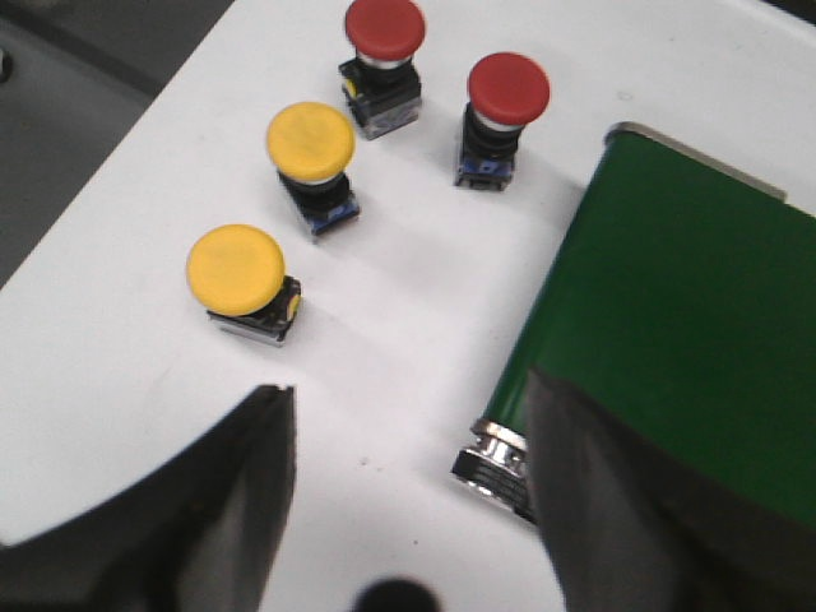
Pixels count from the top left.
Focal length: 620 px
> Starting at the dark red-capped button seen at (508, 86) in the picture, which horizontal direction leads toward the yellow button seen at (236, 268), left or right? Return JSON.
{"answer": "left"}
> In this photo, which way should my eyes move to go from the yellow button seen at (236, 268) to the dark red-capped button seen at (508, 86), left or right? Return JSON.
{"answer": "right"}
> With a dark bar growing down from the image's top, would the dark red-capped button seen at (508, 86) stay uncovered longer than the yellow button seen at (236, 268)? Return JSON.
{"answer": "no"}
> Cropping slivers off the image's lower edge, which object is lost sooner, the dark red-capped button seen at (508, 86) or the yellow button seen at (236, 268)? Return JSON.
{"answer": "the yellow button"}
